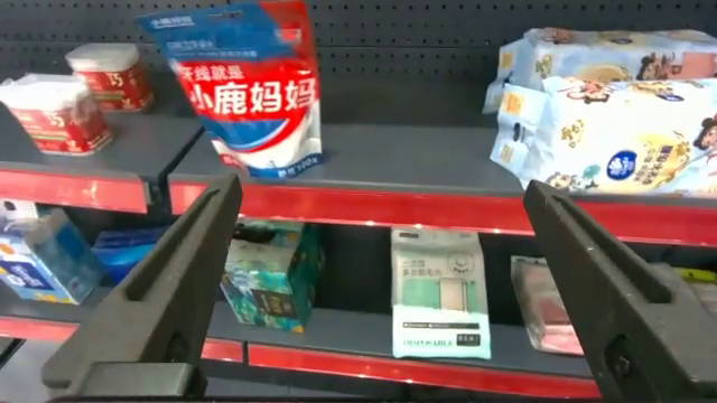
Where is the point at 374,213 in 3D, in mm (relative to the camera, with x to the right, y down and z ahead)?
(19, 9, 411)

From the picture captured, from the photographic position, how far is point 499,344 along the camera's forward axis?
0.679 meters

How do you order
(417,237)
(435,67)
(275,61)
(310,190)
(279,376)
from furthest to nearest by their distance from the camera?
(279,376) > (417,237) > (435,67) > (310,190) > (275,61)

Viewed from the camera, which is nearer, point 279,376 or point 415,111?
point 415,111

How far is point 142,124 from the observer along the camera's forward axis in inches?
20.23

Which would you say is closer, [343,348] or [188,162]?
[188,162]

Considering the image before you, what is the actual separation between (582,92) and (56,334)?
36.49 inches

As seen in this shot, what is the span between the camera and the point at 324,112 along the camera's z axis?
544 millimetres

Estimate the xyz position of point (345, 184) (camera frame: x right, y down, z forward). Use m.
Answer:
(-0.013, -0.024, 0.413)

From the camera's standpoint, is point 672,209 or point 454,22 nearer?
point 672,209

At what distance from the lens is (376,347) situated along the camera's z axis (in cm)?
66.8

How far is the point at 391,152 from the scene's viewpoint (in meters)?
0.458

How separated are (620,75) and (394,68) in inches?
12.19

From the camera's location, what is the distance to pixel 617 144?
345 mm

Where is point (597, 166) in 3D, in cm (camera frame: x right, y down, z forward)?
(23.4, -3.8, 36.0)

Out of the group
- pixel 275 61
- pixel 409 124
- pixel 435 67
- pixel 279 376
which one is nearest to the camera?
pixel 275 61

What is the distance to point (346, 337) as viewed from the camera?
2.253 ft

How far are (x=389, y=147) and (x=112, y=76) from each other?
39.4 centimetres

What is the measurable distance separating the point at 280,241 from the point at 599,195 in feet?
1.480

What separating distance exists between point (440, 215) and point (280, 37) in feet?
0.781

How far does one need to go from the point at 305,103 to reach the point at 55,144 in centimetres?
31.9

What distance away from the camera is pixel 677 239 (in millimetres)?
384

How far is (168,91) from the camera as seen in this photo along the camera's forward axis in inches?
23.55
